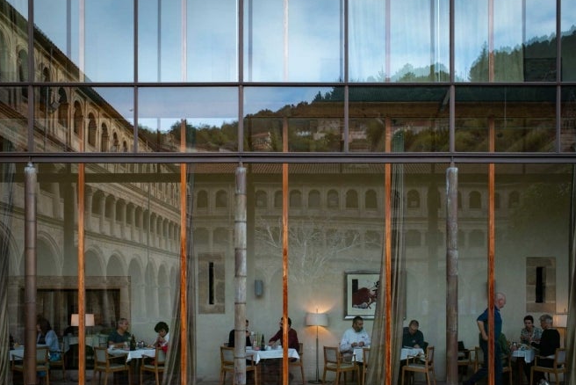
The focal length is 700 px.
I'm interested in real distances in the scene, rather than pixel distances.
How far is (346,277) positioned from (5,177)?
22.3ft

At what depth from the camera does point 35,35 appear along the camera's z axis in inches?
505

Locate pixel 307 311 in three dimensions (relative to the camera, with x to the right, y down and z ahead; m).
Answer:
(0.39, 2.36, 13.81)

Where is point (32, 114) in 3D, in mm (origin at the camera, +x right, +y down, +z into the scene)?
(-4585, -1397, 12564)

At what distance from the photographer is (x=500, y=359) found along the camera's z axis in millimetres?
12855

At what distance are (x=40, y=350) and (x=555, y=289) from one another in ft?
32.6

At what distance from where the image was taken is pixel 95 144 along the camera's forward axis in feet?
41.8

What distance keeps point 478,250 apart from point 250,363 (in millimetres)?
4843

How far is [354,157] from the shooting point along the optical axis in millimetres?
12691

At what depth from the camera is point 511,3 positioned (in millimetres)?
13092

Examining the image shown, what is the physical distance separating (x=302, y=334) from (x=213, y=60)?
5.55m

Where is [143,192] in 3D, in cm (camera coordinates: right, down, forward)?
(-274, 1, 1323)

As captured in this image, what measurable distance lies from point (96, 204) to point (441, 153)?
254 inches

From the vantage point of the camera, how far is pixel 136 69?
42.1ft

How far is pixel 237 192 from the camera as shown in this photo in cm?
1220

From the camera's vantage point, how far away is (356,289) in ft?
44.7

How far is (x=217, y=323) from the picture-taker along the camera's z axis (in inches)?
531

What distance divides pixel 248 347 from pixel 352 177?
3.79 metres
